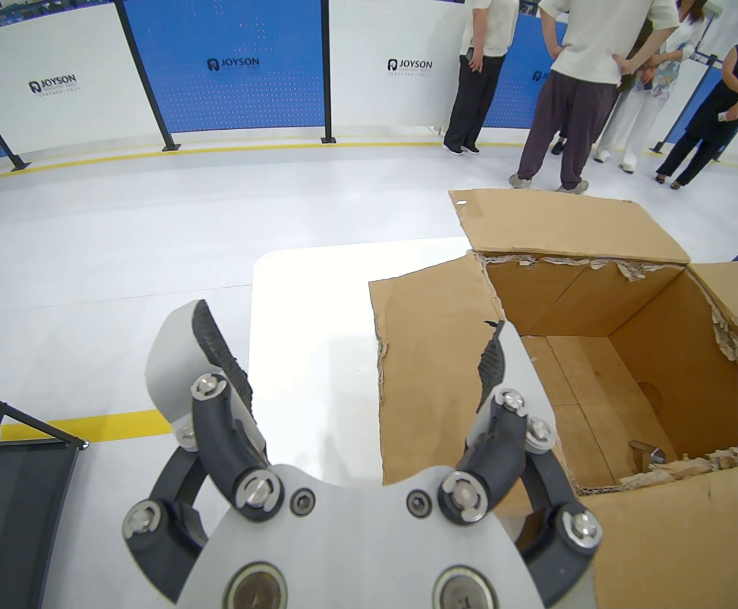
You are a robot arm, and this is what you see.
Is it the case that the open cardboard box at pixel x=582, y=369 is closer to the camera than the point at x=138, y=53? yes
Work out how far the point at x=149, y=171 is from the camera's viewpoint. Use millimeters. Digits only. 2155
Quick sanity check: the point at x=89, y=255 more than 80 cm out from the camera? yes
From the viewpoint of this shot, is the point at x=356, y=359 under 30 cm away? no
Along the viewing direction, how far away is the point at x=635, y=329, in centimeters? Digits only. 38.8
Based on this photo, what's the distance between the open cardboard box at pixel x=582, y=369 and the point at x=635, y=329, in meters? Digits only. 0.103
